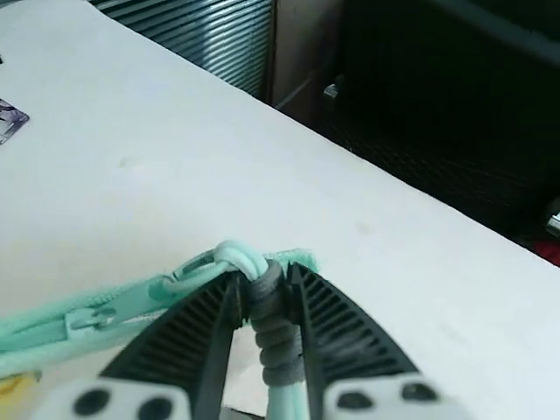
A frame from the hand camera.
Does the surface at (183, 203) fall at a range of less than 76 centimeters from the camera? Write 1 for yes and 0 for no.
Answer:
1
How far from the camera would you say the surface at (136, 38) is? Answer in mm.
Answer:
623
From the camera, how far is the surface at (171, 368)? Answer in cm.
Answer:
8.6
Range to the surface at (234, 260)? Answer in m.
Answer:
0.133
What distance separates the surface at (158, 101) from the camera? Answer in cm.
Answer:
53.8
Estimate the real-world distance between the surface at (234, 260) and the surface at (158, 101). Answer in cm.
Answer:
46.5
